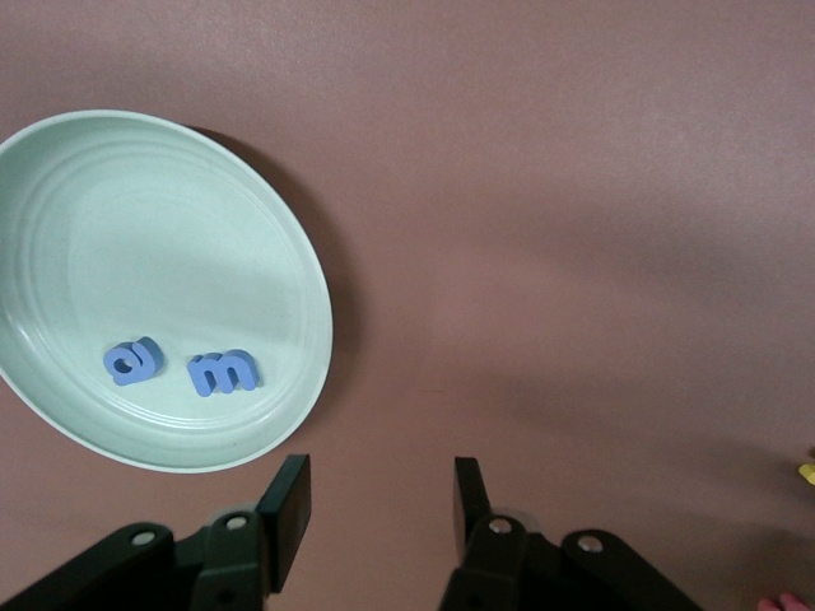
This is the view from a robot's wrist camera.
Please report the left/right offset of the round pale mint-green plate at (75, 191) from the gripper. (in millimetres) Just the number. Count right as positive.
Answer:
-166
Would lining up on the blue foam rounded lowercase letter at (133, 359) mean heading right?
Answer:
No
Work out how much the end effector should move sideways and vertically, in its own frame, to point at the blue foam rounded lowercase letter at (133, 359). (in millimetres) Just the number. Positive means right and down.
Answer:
[-149, -24]
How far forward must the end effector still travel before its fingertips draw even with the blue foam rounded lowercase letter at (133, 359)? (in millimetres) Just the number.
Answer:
118
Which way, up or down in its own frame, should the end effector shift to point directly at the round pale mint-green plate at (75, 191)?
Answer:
up
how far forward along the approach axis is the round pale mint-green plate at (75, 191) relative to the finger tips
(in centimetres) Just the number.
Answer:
10.3
